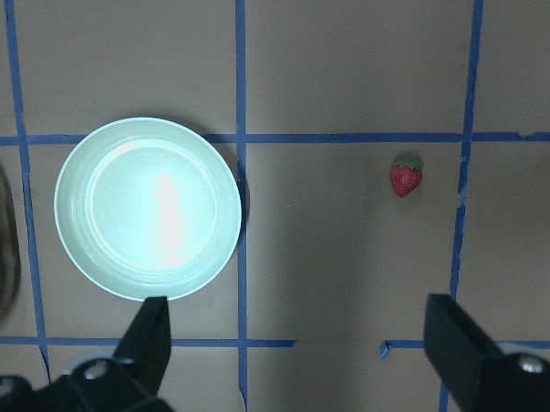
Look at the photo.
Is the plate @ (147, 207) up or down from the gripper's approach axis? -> Go down.
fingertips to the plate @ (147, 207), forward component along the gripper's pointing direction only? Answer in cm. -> Still 30.5 cm.
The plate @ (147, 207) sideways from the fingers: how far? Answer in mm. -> Maybe 148 mm to the left.
